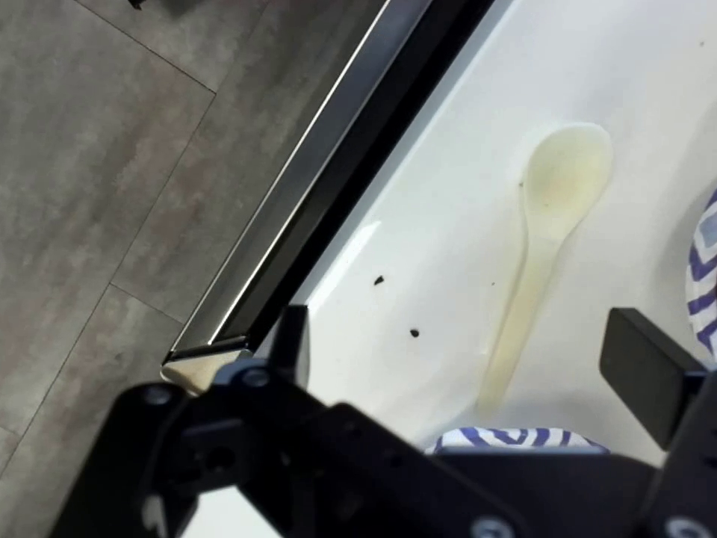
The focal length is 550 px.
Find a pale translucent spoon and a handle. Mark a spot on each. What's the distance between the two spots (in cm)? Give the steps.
Pale translucent spoon: at (568, 165), depth ≈ 23.8 cm
Handle: at (542, 249), depth ≈ 25.1 cm
Gap across the image ≈ 3.6 cm
Depth gap = 25.1 - 23.8 = 1.3 cm
Straight-line distance = √(gap across the image² + depth gap²) = √(3.6² + 1.3²) = 3.8 cm
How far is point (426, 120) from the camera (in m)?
0.236
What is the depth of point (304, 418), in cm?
9.6
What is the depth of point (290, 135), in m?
1.081
